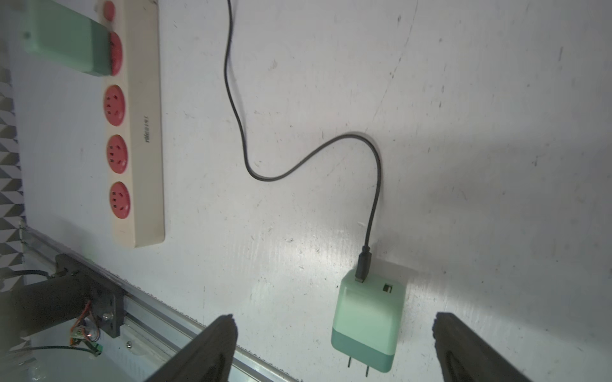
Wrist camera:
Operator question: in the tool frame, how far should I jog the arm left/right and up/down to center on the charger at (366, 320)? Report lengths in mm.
22 millimeters to the right, 28 millimeters down.

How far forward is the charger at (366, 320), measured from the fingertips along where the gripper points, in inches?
0.8 inches.

